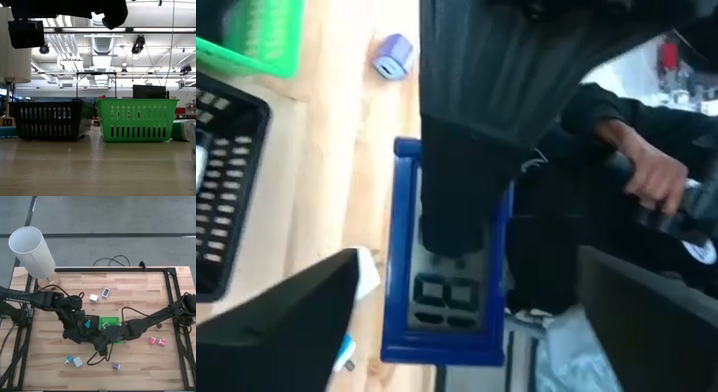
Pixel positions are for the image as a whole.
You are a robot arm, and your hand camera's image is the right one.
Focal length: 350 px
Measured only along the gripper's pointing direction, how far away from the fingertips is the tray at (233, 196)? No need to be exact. around 9 centimetres
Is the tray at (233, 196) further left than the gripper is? yep
